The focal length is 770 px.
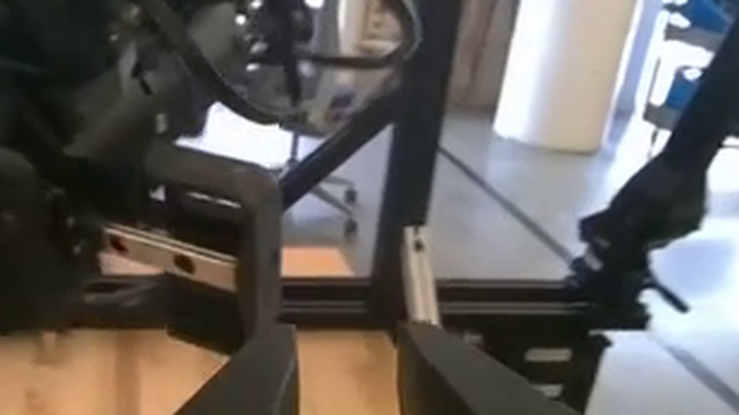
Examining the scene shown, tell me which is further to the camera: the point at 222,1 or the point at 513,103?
the point at 513,103

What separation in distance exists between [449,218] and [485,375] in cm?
349.2

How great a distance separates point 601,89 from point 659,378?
95.12 inches

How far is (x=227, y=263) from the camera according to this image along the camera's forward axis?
0.191 m

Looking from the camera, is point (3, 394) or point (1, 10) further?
point (3, 394)

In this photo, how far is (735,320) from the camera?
3.094m

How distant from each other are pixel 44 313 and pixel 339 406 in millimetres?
435

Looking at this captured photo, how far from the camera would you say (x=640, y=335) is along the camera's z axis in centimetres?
285.2

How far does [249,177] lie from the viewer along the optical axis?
0.185 meters

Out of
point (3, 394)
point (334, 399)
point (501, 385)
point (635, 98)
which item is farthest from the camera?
point (635, 98)

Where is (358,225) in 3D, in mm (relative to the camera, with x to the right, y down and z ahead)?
(-56, 76, 3312)

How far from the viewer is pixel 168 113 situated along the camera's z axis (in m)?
0.246

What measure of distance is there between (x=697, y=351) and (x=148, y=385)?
2578 mm

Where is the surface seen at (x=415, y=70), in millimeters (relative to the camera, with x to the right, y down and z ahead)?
(37, -115, 659)

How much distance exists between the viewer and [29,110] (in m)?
0.207

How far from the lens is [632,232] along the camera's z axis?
0.785 m

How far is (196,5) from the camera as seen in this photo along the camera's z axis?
0.252m

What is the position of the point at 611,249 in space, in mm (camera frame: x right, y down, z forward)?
(239, 42, 804)

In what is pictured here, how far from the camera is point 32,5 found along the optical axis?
7.41 inches

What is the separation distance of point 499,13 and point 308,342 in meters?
4.610

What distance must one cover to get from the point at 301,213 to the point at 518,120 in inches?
78.34

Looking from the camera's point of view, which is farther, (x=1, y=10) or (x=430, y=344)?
(x=1, y=10)

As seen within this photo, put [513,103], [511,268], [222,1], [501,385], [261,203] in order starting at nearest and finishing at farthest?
[501,385]
[261,203]
[222,1]
[511,268]
[513,103]
